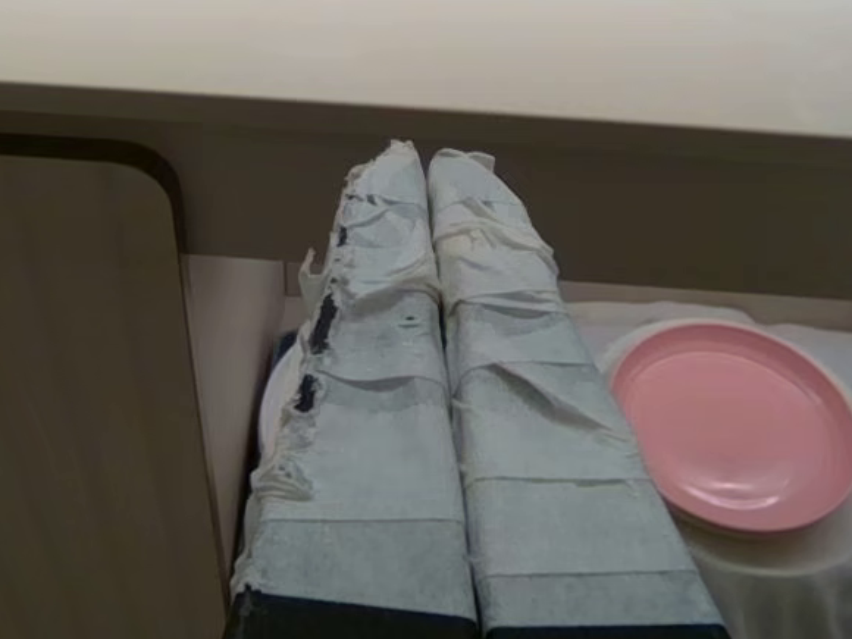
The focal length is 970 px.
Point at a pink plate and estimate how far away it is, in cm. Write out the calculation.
Location: (738, 410)
Edges: (699, 323), (788, 529)
Span in pixels = sqrt((788 - 699)**2 + (529 - 323)**2) = 224 px
True span ~ 19.3 cm
Depth = focal length * true span / span in pixels = 970 * 19.3 / 224 = 83.6 cm
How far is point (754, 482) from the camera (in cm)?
77.0
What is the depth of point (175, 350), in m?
0.520
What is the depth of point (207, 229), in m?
0.481
